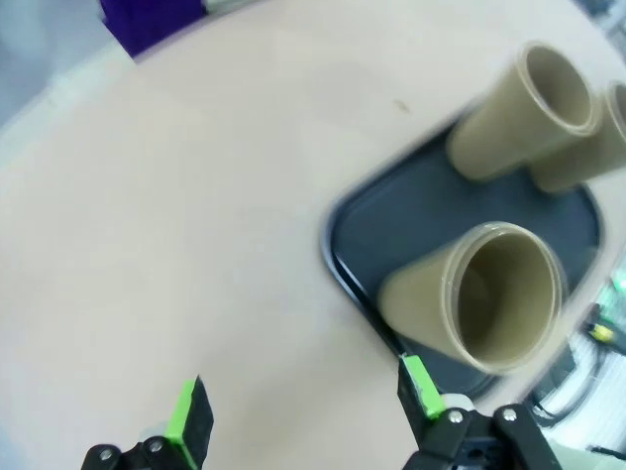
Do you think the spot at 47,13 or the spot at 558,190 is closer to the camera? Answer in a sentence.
Comparing how far the spot at 47,13 and the spot at 558,190 are from the camera, the nearer is the spot at 558,190.

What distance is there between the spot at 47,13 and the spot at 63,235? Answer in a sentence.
A straight line from the spot at 47,13 to the spot at 63,235 would be 193.7 cm long.

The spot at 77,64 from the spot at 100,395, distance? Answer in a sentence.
Between the spot at 77,64 and the spot at 100,395, the distance is 157.0 cm.

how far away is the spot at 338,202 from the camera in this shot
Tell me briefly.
The scene depth at the spot at 338,202 is 34.0 cm.

